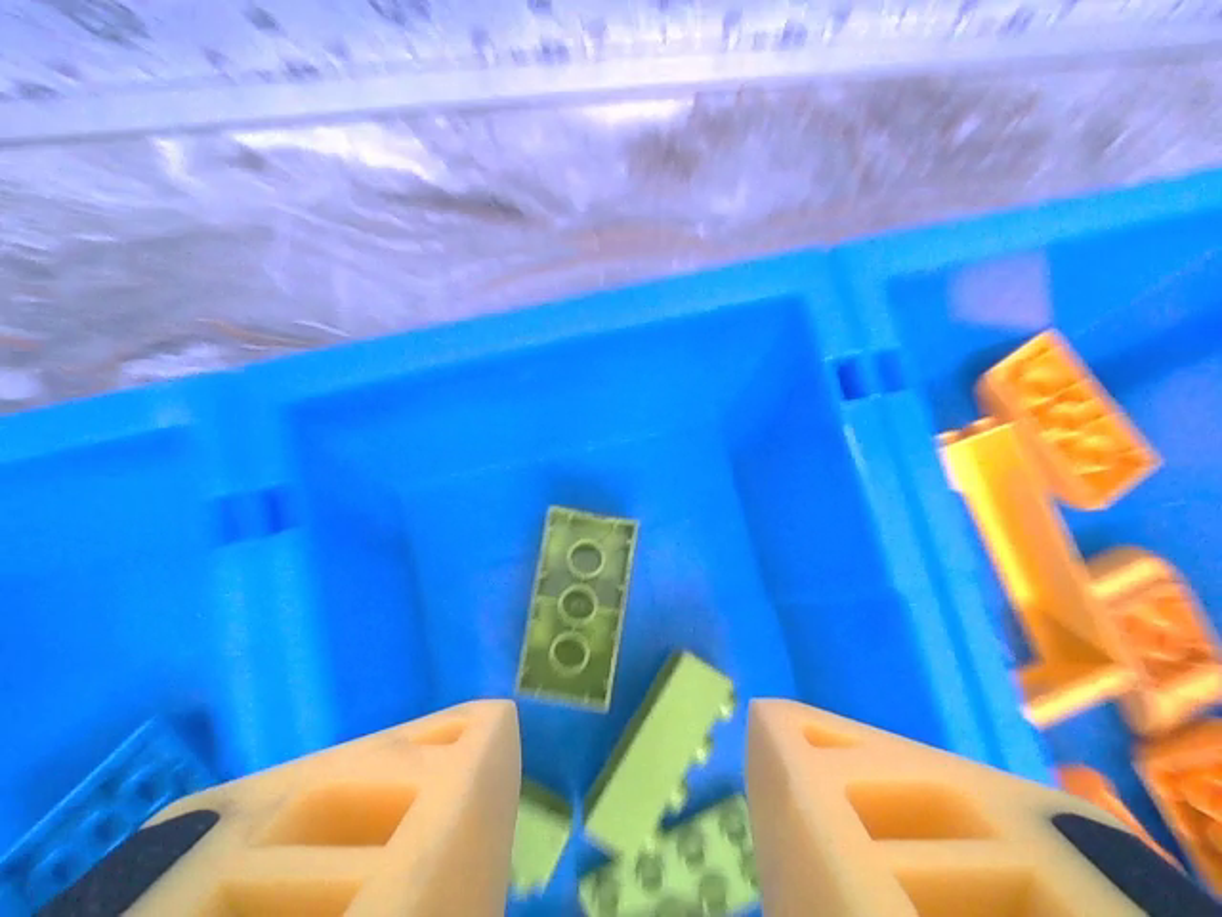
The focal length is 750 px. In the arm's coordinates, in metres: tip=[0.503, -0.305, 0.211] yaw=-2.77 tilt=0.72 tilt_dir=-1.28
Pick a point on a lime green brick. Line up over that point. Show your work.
Lime green brick: pixel (697, 870)
Where the gripper would land: (595, 693)
Error right in the picture ≈ 0.035 m
Error up in the picture ≈ -0.058 m
Picture right, in the arm's axes = (cos(yaw), sin(yaw)) = (cos(-2.77), sin(-2.77)) = (-0.932, -0.363)
Picture up, in the arm's axes = (-sin(yaw), cos(yaw)) = (0.363, -0.932)
Move = error right × picture right + error up × picture up = 0.035 × (-0.932, -0.363) + (-0.058) × (0.363, -0.932) = (-0.054, 0.041) m
New position = tip + move = (0.503, -0.305) + (-0.054, 0.041) = (0.449, -0.264) m
Length of the move = √((-0.054)² + 0.041²) = 0.068 m
Already lined up (within 0.02 m)? 0.068 ≥ 0.02, so no
